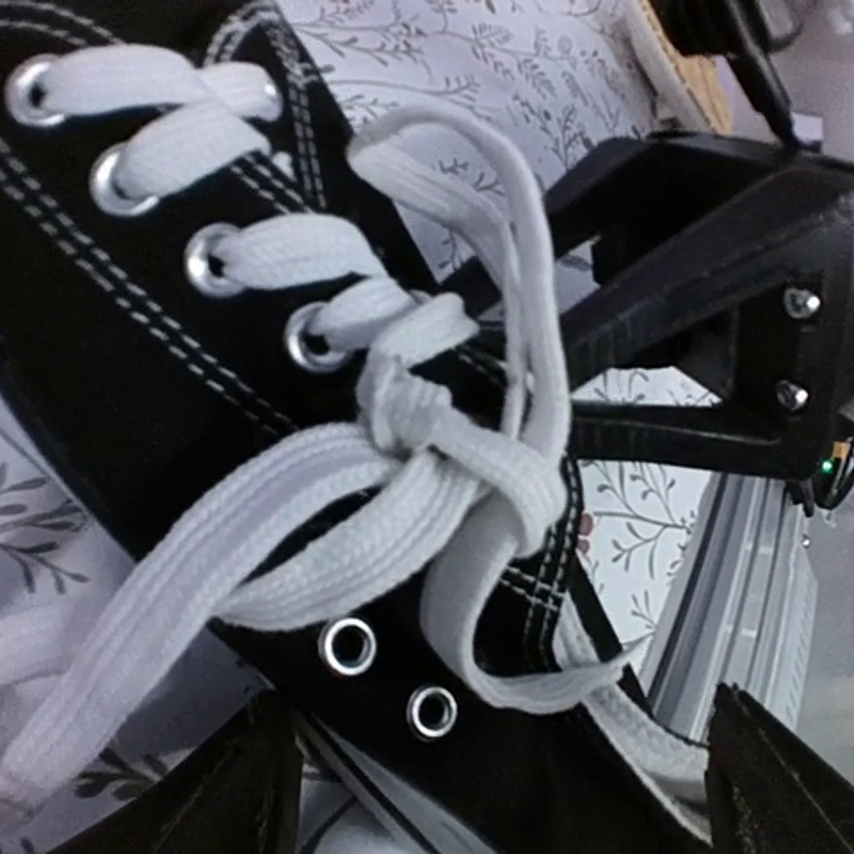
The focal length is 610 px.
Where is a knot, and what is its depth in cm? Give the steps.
Location: (404, 408)
Edge pixels: (357, 386), (437, 430)
Size in pixels = sqrt((437 - 357)^2 + (430 - 386)^2) = 91 px
Physical size: about 1.1 cm
Distance from the camera = focal length * physical size / size in pixels = 610 * 1.1 / 91 = 7.4 cm
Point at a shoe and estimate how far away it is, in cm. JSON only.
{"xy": [191, 303], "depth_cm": 6.9}
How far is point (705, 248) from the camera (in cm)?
10.2
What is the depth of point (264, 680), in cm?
9.6
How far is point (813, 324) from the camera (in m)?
0.106
